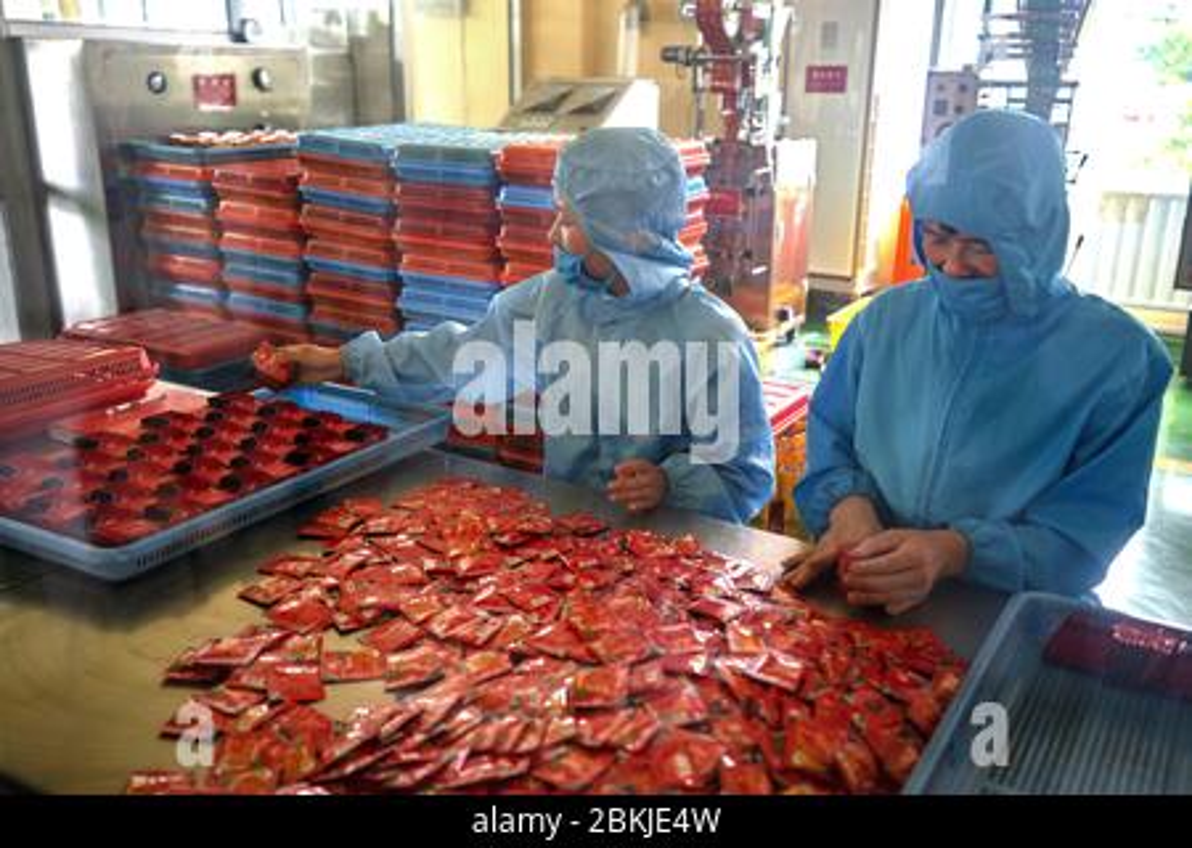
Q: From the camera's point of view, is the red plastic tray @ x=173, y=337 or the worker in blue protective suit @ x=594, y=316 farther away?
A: the red plastic tray
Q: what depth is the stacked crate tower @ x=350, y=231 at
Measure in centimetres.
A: 482.2 centimetres
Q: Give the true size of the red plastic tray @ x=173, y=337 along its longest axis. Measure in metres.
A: 0.543 metres
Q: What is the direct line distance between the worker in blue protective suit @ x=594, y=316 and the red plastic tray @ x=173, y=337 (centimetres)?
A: 134.3 centimetres
